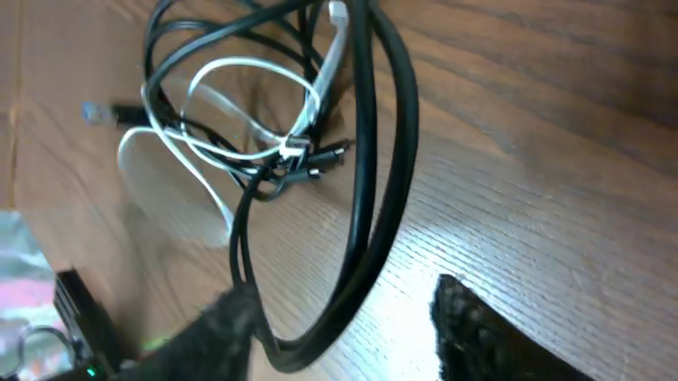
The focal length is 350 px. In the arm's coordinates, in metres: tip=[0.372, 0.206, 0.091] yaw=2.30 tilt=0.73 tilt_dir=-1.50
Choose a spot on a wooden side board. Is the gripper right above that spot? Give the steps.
Wooden side board: pixel (542, 213)
Going straight down, the gripper lands at: (450, 256)
Error right in the picture ≈ 0.042 m
Error up in the picture ≈ 0.024 m
Picture right, in the arm's axes = (cos(yaw), sin(yaw)) = (cos(2.30), sin(2.30)) = (-0.666, 0.746)
Picture up, in the arm's axes = (-sin(yaw), cos(yaw)) = (-0.746, -0.666)
Move = error right * picture right + error up * picture up = 0.042 * (-0.666, 0.746) + 0.024 * (-0.746, -0.666) = (-0.046, 0.015) m
Target = tip + move = (0.372, 0.206) + (-0.046, 0.015) = (0.326, 0.221) m
Length of the move = sqrt((-0.046)^2 + 0.015^2) = 0.048 m
Lined up (within 0.02 m)? 0.048 >= 0.02, so no
